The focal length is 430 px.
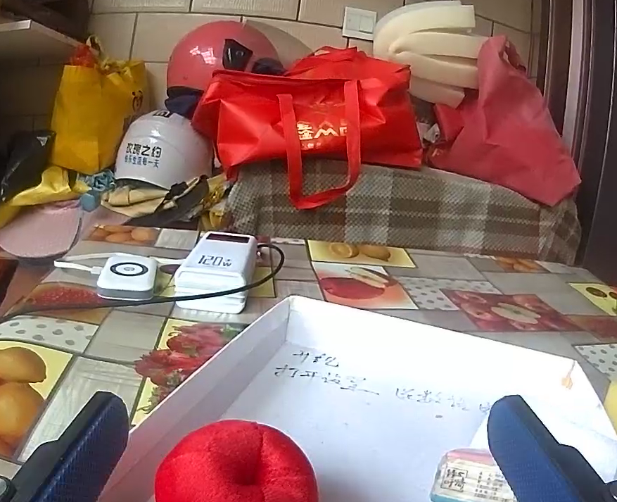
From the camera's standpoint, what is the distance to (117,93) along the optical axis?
0.78 meters

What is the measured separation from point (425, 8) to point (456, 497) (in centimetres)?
87.6

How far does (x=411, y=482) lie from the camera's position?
20.9cm

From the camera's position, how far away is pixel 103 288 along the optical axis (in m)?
0.38

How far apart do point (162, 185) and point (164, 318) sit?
19.90 inches

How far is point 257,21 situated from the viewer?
0.98m

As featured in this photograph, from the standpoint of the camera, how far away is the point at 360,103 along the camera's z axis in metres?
0.73

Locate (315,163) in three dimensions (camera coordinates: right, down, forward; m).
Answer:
(0.012, -0.151, 0.741)

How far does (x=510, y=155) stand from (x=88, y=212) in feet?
2.63

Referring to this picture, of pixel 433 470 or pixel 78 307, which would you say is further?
pixel 78 307

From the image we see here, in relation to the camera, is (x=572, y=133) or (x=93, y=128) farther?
(x=572, y=133)

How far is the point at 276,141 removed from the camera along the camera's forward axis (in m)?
0.71

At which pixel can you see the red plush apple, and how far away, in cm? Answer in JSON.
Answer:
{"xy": [236, 495], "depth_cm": 13.4}

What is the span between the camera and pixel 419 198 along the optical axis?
2.580 feet

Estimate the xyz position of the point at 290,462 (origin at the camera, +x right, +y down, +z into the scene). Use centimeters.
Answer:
(-0.7, 8.4, 15.9)

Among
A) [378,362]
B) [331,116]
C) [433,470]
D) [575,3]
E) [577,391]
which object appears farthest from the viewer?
[575,3]

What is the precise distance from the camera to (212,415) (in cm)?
23.9

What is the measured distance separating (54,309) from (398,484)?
1.036ft
